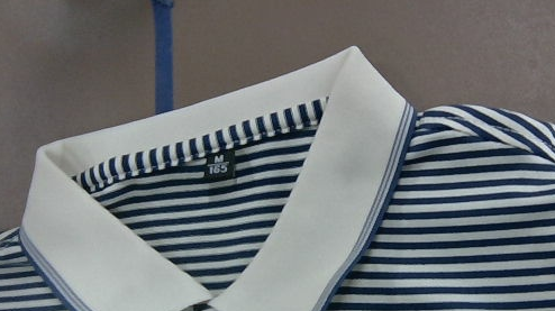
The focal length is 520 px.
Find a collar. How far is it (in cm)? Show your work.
Location: (108, 276)
Edges: (49, 285), (398, 173)
Apparent span = sqrt((398 - 49)**2 + (285 - 173)**2) = 367 px
Real span ~ 16.0 cm
Distance = focal length * real span / apparent span = 520 * 16.0 / 367 = 22.7 cm
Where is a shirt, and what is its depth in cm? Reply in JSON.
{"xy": [296, 273], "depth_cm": 21.3}
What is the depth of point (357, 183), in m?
0.217
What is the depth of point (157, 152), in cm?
24.4
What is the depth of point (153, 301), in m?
0.219
